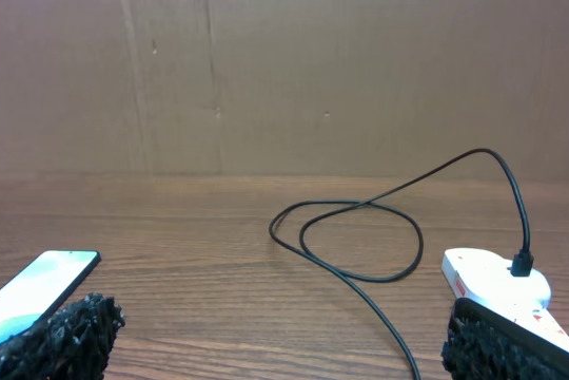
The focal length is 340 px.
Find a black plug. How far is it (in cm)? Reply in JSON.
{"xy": [523, 262], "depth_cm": 29.3}
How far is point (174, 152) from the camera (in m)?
0.632
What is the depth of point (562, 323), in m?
0.314
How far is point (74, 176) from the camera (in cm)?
65.6
